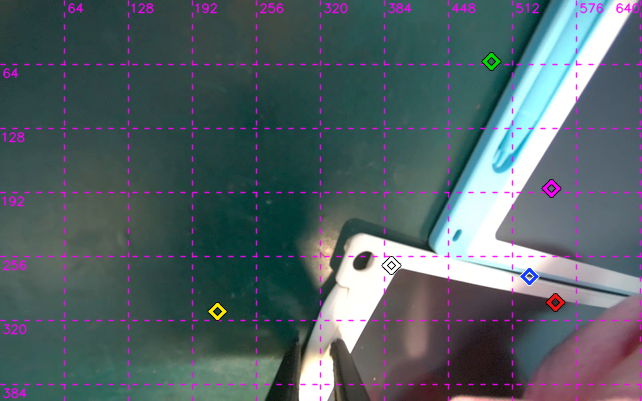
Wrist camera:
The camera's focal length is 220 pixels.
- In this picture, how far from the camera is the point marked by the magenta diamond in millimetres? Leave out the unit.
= 83
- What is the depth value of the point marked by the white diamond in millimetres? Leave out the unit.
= 81
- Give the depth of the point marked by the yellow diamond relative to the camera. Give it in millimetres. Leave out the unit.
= 79
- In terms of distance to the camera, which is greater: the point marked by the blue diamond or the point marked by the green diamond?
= point marked by the blue diamond
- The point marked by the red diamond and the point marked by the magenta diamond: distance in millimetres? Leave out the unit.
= 73
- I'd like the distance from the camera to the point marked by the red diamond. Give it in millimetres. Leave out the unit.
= 116
